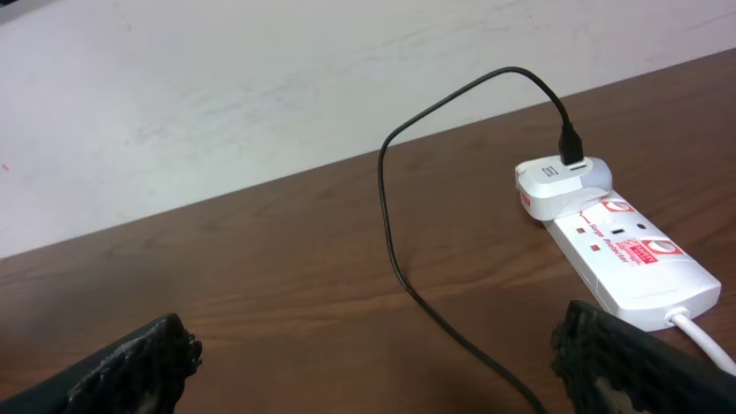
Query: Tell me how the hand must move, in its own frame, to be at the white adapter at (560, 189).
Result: Right: 0.157 meters, down: 0.042 meters and forward: 0.209 meters
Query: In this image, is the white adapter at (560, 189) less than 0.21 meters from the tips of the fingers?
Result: No
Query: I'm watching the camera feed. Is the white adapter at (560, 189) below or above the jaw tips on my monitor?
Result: Above
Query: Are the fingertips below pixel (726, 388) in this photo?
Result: No
